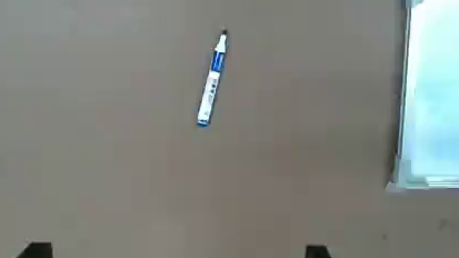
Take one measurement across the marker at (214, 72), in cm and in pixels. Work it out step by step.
True size ≈ 13.8 cm
Endpoints: (201, 126), (225, 30)
Size in pixels = √((225 − 201)² + (126 − 30)²) = 99 px
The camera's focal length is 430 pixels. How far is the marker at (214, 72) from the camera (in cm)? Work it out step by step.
Distance = focal length × true size / size in pixels = 430 × 13.8 / 99 = 59.9 cm
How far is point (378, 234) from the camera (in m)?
0.630
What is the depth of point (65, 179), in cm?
64.0
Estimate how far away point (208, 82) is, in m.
0.602
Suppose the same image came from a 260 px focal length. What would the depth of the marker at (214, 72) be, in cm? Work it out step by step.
Distance = focal length × true size / size in pixels = 260 × 13.8 / 99 = 36.2 cm
